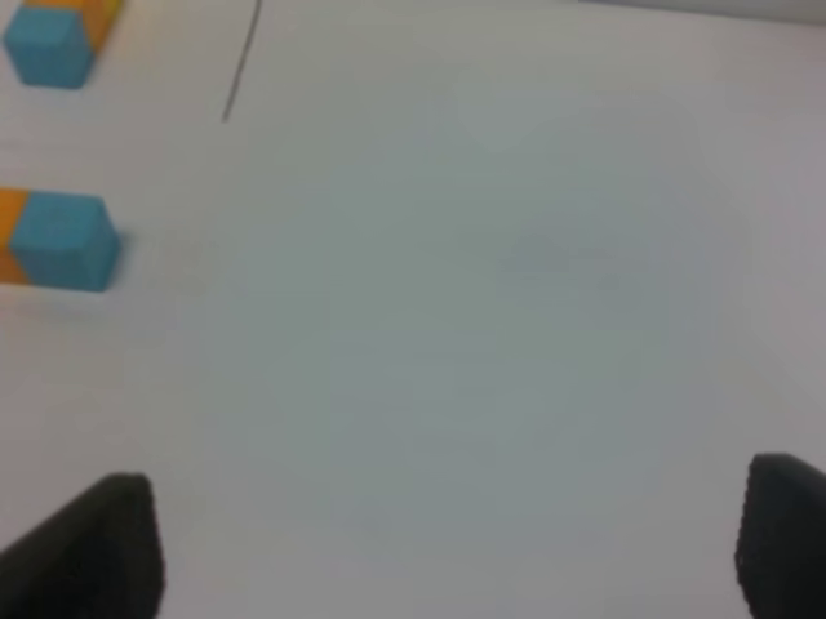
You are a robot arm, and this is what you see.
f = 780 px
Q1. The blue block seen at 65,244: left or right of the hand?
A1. left

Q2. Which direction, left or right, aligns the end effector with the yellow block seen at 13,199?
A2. left

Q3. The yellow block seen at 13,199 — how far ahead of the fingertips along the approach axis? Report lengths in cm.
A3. 33.4

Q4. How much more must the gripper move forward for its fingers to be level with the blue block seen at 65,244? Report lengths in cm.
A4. 31.1

